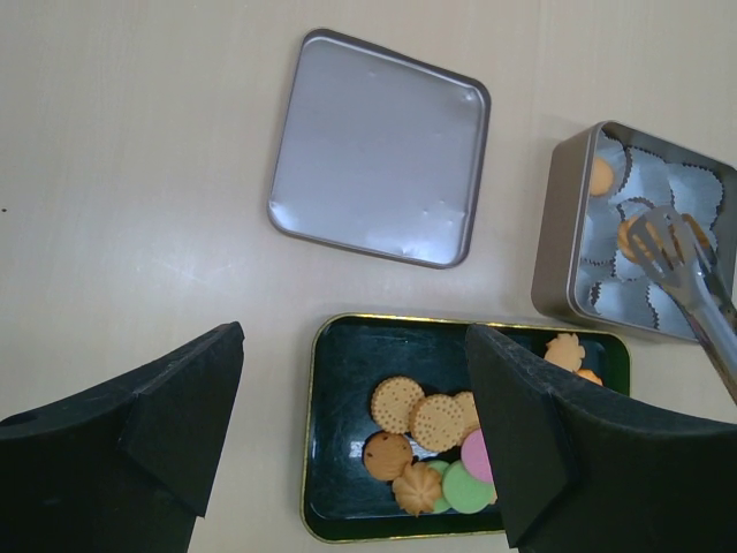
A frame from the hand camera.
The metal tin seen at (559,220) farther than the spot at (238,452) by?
Approximately 6.1 centimeters.
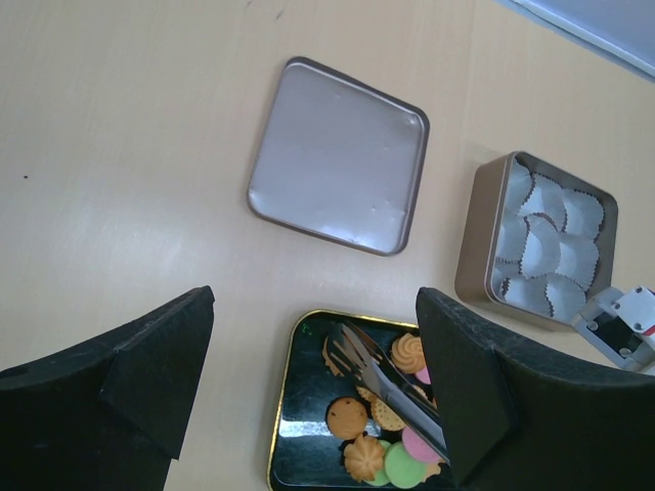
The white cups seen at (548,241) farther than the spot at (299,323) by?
Approximately 10.7 centimeters.
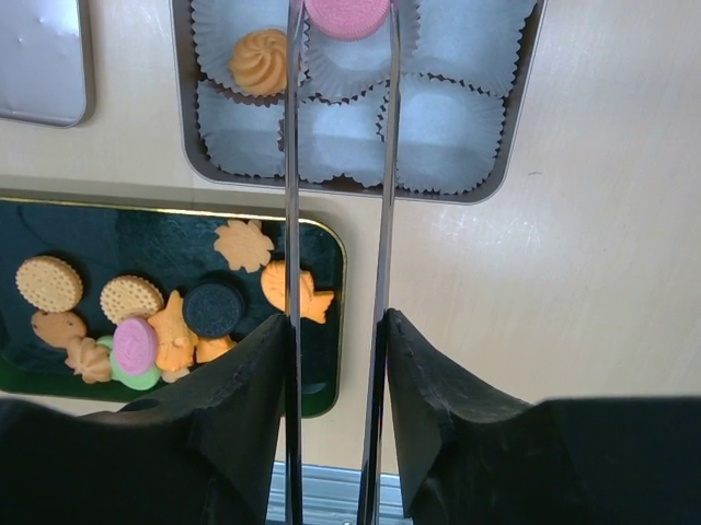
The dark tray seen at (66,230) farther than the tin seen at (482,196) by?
Approximately 6.4 centimeters.
